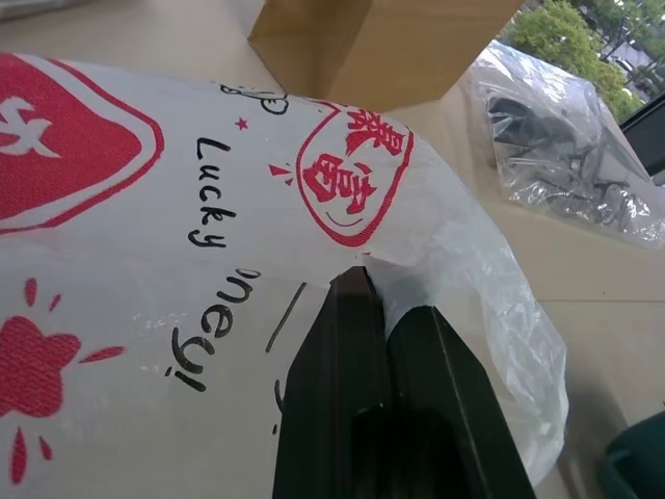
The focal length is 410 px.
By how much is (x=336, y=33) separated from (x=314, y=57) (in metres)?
0.031

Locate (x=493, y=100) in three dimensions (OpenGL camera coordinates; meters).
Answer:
(0.179, 0.168, -0.452)

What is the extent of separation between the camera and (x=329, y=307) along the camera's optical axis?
0.076m

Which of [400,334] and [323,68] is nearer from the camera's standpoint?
[400,334]

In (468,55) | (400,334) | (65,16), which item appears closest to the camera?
(400,334)

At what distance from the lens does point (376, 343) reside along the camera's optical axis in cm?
6.6

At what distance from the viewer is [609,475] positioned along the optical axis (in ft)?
0.923

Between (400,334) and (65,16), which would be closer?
(400,334)

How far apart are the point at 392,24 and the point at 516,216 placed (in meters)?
0.218

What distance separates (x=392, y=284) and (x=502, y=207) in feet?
1.155

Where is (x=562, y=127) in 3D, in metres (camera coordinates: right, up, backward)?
(0.261, 0.140, -0.458)

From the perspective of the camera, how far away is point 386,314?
0.075 meters

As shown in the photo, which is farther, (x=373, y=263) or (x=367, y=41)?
(x=367, y=41)

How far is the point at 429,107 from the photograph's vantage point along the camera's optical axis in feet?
1.408

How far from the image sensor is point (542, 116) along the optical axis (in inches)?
17.87

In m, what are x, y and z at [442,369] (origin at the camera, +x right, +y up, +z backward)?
(0.017, -0.018, -0.063)

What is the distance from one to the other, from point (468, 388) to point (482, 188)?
36.7cm

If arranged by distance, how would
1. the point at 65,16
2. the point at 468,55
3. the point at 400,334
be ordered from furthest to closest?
the point at 468,55 > the point at 65,16 > the point at 400,334

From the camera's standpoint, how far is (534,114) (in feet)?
1.479

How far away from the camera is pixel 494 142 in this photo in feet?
1.393

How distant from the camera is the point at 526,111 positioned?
0.450m

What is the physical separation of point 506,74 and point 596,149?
13.8 cm

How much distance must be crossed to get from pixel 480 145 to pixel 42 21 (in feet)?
1.271
